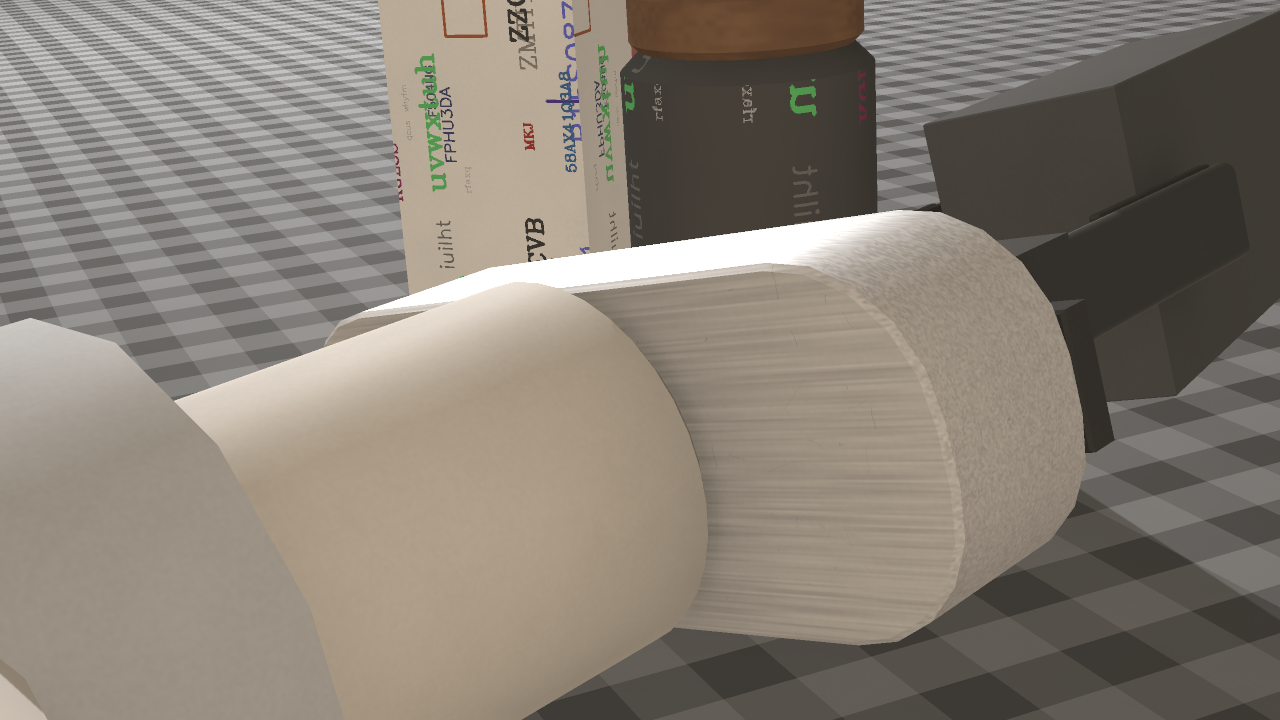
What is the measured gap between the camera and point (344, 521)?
189mm

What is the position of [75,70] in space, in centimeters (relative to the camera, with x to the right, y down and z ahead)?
(-46.2, -23.7, 138.6)

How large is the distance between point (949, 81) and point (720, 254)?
2.922ft

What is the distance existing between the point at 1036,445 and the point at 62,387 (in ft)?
0.38

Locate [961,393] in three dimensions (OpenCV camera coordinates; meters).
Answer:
(0.038, 0.004, 0.200)

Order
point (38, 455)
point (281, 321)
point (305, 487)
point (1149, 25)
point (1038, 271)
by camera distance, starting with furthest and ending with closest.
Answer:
point (1149, 25), point (281, 321), point (1038, 271), point (305, 487), point (38, 455)

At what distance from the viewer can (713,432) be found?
22.4 centimetres

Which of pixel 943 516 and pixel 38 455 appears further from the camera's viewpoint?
pixel 943 516

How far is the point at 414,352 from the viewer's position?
0.21 meters

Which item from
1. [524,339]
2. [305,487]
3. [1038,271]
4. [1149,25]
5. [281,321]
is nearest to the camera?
[305,487]

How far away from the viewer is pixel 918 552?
205 mm

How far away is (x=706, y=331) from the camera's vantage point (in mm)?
219

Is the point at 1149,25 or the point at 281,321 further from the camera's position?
the point at 1149,25

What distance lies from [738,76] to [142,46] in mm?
1249

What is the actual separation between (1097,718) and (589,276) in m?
0.17

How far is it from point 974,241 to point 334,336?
0.373 ft

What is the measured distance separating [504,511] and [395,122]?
0.969 ft

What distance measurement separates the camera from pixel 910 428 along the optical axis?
0.20m

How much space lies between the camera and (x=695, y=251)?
0.24m

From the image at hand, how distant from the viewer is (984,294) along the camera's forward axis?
20.9 cm

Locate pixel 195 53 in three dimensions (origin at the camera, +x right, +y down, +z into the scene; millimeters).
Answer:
(-379, -261, 1444)

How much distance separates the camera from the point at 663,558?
22.0 centimetres
